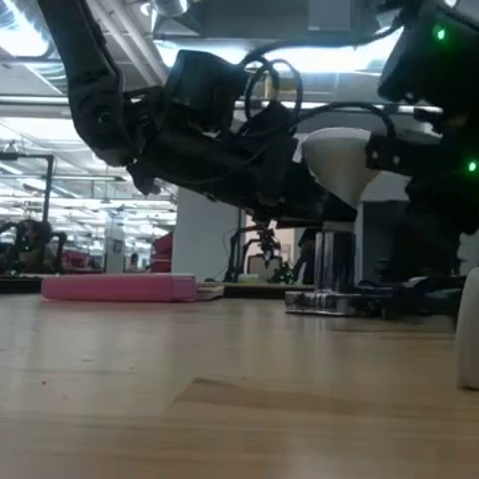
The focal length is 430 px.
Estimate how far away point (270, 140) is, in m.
0.35
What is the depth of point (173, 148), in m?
0.41
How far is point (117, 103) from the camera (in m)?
0.40
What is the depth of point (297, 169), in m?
0.39
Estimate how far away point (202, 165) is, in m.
0.41
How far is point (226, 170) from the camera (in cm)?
40.9
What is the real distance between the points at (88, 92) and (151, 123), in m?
0.08
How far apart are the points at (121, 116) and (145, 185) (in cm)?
6.7
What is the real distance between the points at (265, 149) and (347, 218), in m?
0.12
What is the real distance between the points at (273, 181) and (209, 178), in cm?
9.4
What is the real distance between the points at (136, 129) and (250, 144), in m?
0.11
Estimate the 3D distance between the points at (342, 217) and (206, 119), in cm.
16.7
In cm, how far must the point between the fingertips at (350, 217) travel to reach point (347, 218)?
2.2
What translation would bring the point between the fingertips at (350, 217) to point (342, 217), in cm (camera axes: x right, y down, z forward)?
-1.1, 0.1, -2.3
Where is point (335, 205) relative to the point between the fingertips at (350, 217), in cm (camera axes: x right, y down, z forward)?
-1.8, -1.0, -2.5
